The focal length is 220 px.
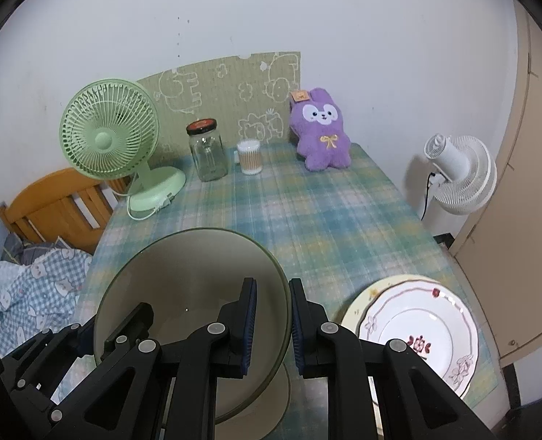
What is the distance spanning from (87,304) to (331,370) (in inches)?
17.54

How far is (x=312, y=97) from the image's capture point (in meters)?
0.505

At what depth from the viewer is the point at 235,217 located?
0.431 metres

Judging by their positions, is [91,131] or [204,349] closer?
[204,349]

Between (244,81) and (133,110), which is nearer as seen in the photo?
(133,110)

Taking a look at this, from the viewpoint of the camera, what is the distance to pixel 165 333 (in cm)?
14.5

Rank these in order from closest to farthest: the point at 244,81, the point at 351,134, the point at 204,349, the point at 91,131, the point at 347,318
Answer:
the point at 204,349 → the point at 347,318 → the point at 91,131 → the point at 244,81 → the point at 351,134

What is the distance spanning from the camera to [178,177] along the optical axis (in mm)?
533

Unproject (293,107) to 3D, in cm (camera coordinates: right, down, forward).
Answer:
(5.5, -28.4, 51.2)

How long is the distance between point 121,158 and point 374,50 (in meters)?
0.680

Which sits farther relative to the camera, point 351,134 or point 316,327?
point 351,134

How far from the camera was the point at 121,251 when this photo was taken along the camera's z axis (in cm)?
38.7

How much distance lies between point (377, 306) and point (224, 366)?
0.734 feet

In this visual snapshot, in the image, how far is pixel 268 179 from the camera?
1.684ft

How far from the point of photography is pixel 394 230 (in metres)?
0.375

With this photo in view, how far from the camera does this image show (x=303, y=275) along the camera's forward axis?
1.075ft

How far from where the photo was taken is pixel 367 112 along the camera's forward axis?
0.579 metres

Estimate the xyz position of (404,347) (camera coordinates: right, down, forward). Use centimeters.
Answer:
(4.9, 4.6, 6.1)

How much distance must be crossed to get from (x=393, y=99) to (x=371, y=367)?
2.417ft

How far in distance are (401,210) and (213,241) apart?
1.344 ft

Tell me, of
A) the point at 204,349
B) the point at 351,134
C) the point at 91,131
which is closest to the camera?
the point at 204,349

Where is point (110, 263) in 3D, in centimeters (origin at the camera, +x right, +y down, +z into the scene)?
(-32.5, 8.6, 36.3)

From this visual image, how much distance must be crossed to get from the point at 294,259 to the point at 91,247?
3.057 ft
